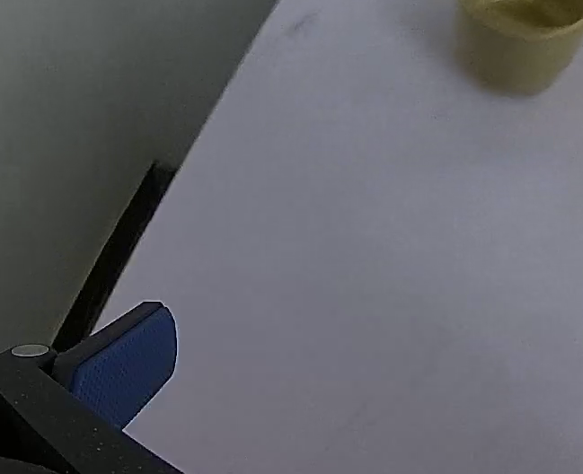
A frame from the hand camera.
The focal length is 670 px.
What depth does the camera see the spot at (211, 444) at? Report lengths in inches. around 14.0 inches
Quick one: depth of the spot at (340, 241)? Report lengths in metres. around 0.397 metres
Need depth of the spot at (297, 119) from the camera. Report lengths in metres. around 0.437 metres
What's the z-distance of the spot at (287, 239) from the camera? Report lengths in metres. around 0.403 metres
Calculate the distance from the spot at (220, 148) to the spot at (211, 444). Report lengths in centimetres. around 19.0 centimetres
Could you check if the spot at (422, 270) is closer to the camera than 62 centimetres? yes
